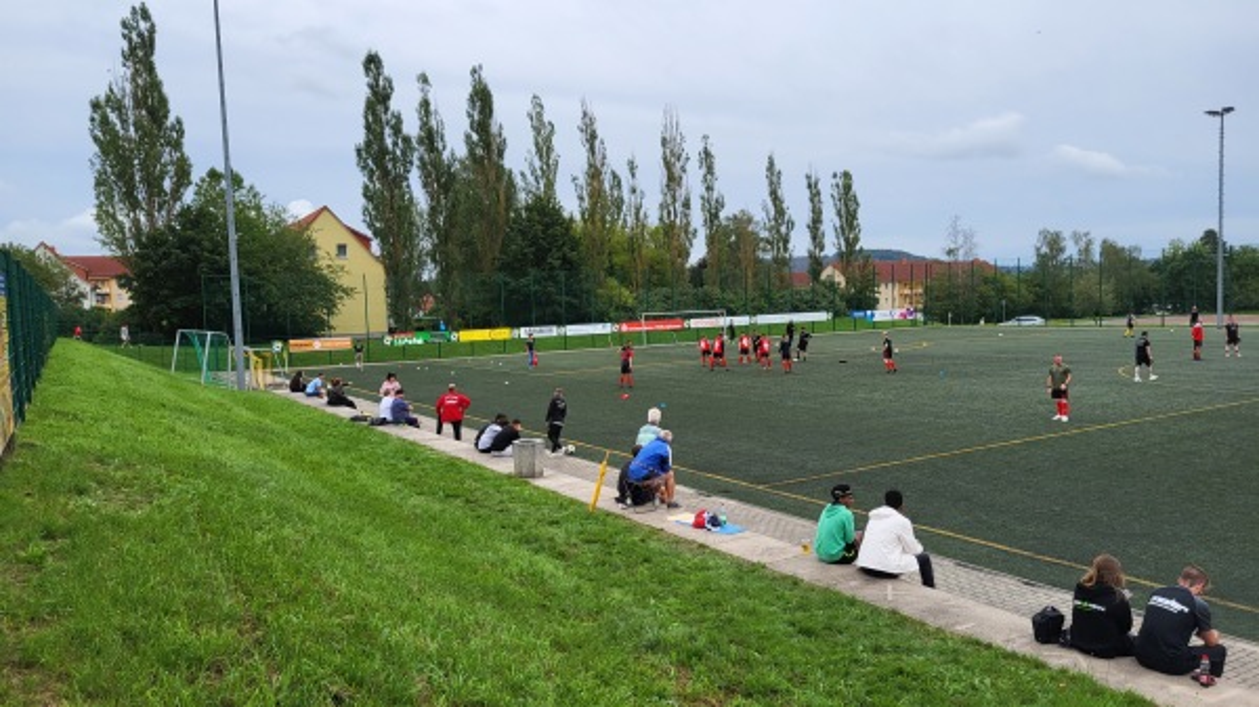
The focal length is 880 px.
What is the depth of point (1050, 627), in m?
7.293
